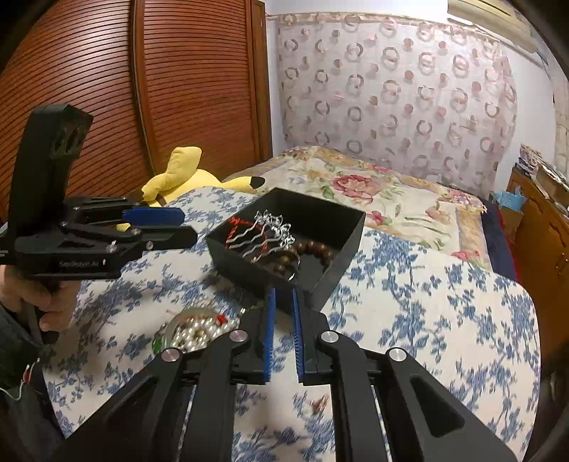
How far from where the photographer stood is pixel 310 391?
146 millimetres

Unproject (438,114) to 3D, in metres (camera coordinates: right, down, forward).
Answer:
(1.311, -1.060, 1.277)

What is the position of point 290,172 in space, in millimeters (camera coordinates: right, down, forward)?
(35, -355, 1126)

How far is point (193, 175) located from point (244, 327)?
703 millimetres

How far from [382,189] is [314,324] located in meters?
1.099

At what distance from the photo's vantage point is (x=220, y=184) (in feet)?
2.359

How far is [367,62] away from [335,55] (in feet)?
0.992

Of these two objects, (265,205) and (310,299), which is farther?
(265,205)

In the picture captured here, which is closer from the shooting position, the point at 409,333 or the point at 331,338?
the point at 331,338

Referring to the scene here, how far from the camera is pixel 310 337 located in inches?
3.21

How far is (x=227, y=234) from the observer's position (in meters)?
0.241

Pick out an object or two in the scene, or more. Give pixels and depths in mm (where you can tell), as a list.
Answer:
- yellow plush toy (189, 174): 656 mm
- small brown trinket (320, 403): 136 mm
- brown wooden bead bracelet (313, 249)
- open black box (341, 220): 254 mm
- pale bangle (172, 329)

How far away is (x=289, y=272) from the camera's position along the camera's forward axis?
0.243m

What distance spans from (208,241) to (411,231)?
0.780 meters

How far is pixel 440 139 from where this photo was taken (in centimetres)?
139.1

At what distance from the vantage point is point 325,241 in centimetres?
28.0

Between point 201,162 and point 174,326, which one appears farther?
point 201,162

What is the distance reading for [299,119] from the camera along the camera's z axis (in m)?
2.018
